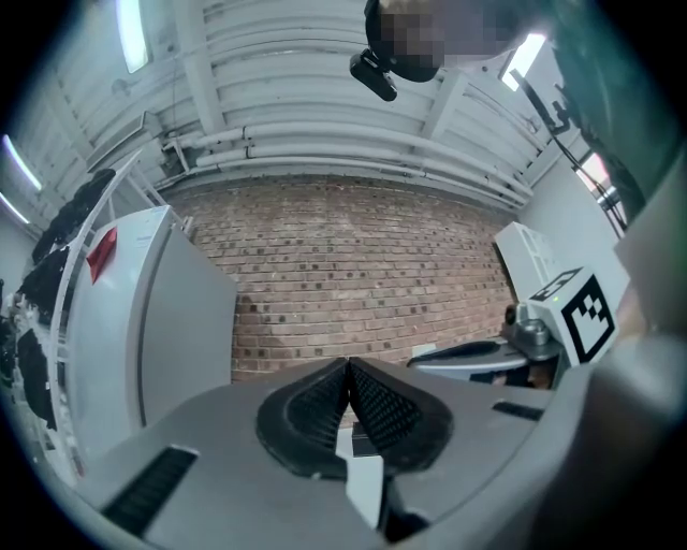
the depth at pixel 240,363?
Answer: Pixel 240,363 sits about 683 millimetres away.
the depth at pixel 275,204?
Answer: Pixel 275,204 sits about 1100 millimetres away.
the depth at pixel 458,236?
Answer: Pixel 458,236 sits about 1244 millimetres away.
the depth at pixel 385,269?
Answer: Pixel 385,269 sits about 1005 millimetres away.
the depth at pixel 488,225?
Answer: Pixel 488,225 sits about 1436 millimetres away.
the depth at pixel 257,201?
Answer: Pixel 257,201 sits about 1094 millimetres away.
